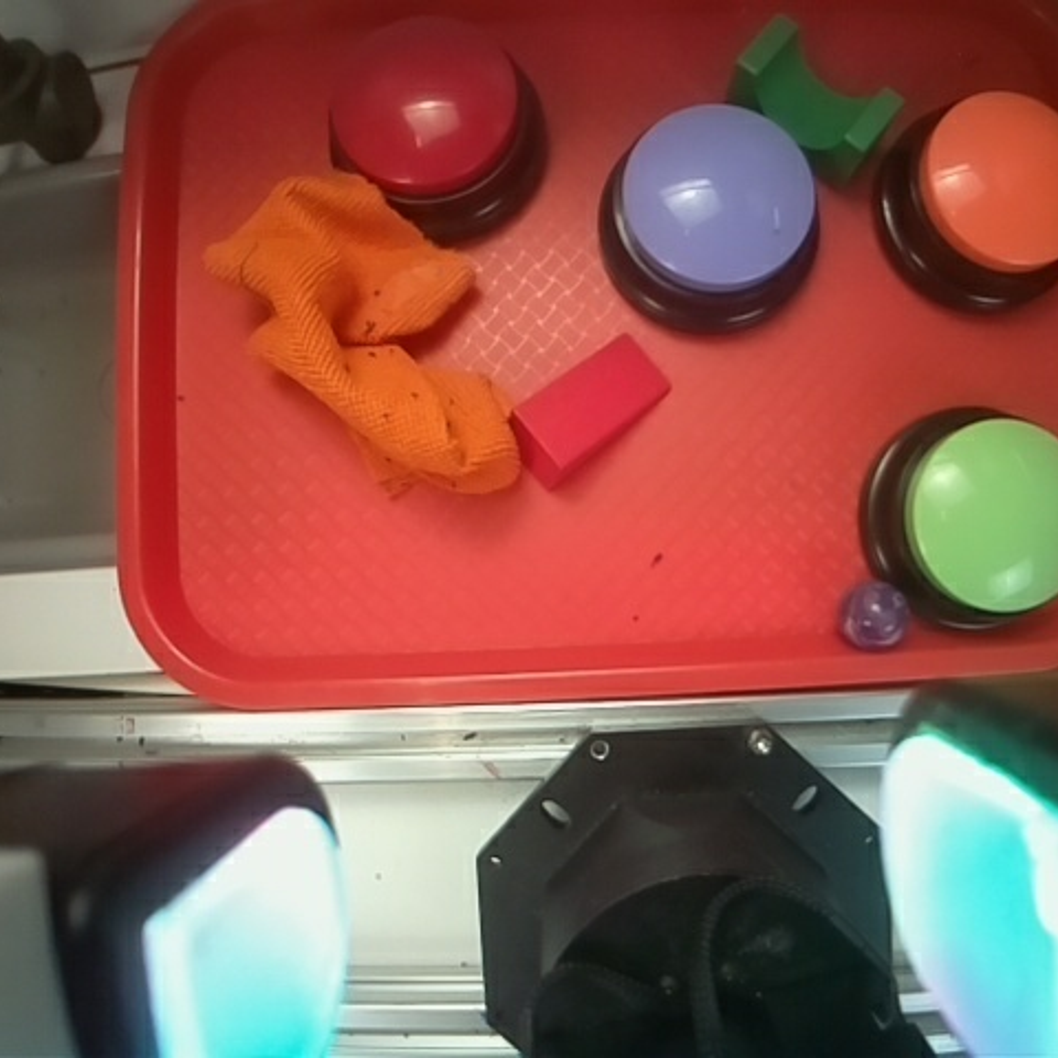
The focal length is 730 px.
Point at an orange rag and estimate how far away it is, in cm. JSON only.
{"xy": [360, 329], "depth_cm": 26.3}
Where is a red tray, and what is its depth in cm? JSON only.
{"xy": [219, 618], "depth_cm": 28.1}
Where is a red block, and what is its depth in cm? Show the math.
Position in the image: (589, 408)
Endpoints: (560, 377), (612, 442)
Apparent size = sqrt((612 - 560)**2 + (442 - 377)**2) = 83 px
Physical size ~ 3.1 cm
Depth = focal length * physical size / apparent size = 730 * 3.1 / 83 = 27.3 cm
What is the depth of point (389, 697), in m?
0.272
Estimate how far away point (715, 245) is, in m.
0.255
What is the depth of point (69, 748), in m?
0.280
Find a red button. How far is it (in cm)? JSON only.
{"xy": [426, 113], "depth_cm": 25.4}
